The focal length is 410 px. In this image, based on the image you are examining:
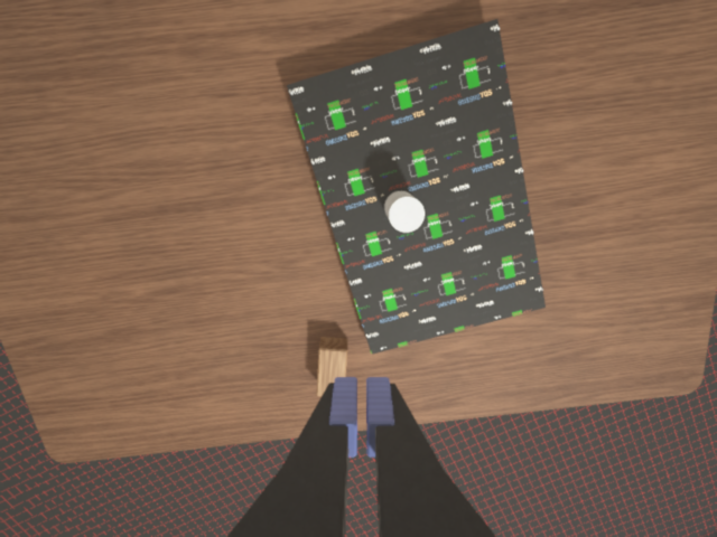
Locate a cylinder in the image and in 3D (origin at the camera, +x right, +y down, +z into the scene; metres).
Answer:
(403, 212), at (0.034, -0.042, 0.306)

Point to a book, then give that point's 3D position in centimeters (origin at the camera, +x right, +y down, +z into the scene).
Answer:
[436,156], at (6.3, -9.1, 33.2)

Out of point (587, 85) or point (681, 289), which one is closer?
point (587, 85)

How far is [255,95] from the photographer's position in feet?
1.109

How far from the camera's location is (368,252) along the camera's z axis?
35.5 cm

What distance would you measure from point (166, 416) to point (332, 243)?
0.254m

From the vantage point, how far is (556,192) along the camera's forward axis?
36.7 cm

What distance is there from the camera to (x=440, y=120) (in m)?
0.324

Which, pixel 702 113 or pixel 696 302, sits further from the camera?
pixel 696 302

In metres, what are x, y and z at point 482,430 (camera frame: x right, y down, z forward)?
(0.133, 0.174, 0.440)

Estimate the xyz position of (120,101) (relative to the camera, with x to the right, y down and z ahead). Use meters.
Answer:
(-0.195, -0.137, 0.337)

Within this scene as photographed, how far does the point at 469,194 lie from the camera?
0.342 m

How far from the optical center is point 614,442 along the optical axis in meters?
0.449

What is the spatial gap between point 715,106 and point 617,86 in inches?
3.48

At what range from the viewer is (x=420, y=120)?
32.4 cm

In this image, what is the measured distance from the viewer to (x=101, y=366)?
0.407 metres

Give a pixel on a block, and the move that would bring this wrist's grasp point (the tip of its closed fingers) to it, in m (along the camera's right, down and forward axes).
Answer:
(331, 361), offset (-0.027, 0.051, 0.264)

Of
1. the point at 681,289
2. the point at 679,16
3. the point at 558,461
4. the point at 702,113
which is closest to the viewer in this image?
the point at 679,16

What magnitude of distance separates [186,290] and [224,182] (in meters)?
0.109

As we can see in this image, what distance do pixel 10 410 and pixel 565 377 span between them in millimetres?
570
